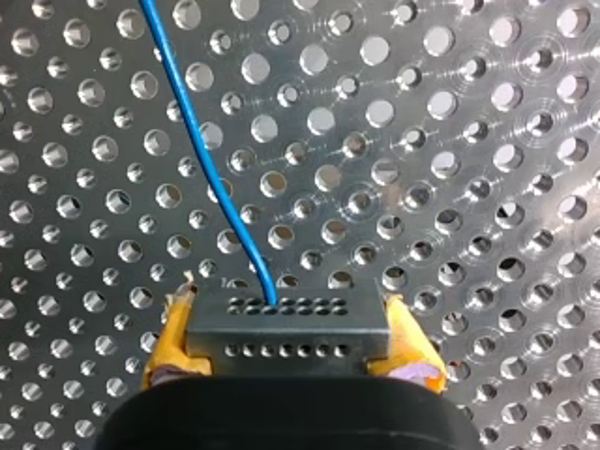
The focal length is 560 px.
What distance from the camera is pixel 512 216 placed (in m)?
0.200

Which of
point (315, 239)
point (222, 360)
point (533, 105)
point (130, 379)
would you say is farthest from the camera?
point (130, 379)

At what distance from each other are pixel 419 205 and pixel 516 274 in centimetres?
4.4

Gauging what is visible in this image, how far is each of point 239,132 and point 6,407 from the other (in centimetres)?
16.6

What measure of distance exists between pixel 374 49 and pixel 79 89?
0.104m

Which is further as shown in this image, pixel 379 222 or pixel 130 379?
pixel 130 379

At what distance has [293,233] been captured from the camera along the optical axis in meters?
0.209

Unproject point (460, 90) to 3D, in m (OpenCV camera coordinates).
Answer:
(0.052, -0.044, 0.189)

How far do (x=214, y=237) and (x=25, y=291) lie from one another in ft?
0.281

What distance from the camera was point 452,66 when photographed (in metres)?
0.187

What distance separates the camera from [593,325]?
0.209 meters

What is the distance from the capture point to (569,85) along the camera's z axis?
0.186 m

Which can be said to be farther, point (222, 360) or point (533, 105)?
point (533, 105)

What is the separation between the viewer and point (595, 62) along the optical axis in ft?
0.600

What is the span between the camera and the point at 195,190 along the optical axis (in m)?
0.208

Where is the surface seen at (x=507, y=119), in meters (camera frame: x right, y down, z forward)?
(0.068, -0.035, 0.190)

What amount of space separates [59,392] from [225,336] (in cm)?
16.4

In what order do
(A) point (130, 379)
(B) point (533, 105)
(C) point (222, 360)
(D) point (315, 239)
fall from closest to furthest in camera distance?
1. (C) point (222, 360)
2. (B) point (533, 105)
3. (D) point (315, 239)
4. (A) point (130, 379)

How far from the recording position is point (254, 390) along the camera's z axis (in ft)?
0.263

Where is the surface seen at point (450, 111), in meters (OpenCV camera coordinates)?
(0.050, -0.038, 0.191)

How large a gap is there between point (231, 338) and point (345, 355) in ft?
0.077

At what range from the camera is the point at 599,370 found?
0.214 meters

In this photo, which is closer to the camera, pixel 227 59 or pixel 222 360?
pixel 222 360
